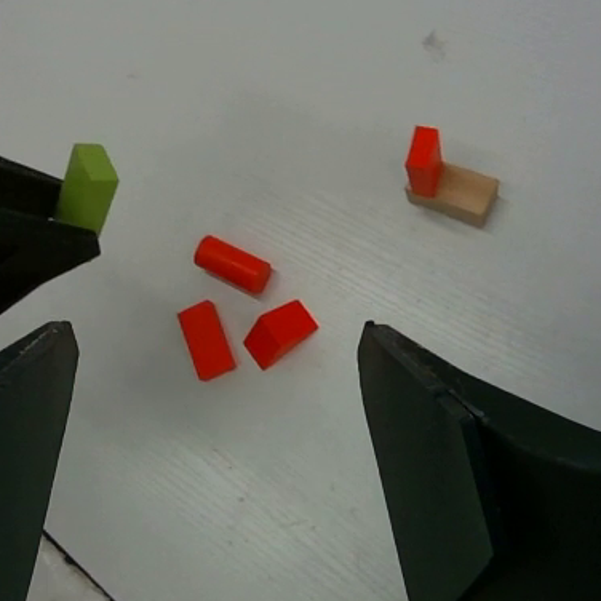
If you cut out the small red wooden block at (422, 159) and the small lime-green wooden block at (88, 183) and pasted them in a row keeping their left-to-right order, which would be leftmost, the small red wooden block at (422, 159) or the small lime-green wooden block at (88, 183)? The small lime-green wooden block
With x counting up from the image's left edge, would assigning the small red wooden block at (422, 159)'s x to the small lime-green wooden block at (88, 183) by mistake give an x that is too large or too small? Too large
